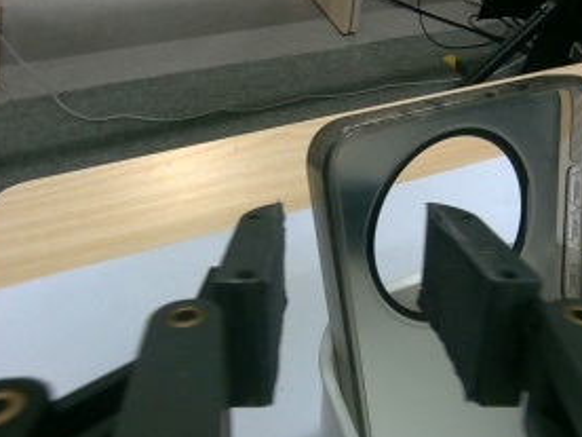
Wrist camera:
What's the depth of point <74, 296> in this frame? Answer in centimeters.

Relative to the camera, point <74, 296> sits at a depth of 23.6 centimeters.

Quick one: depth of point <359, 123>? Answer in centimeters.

The distance from the camera to point <359, 123> is 9.8 centimeters.

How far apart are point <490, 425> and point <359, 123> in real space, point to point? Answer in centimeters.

distance from point <490, 425> to point <359, 123> is roughly 10.3 centimeters

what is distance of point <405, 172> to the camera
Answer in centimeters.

The distance from the camera to point <405, 172> is 32.1 centimeters.

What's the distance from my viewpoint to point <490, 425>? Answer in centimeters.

In camera coordinates, point <490, 425> has a depth of 13.7 centimeters.

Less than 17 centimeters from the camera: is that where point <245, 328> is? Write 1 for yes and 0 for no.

1

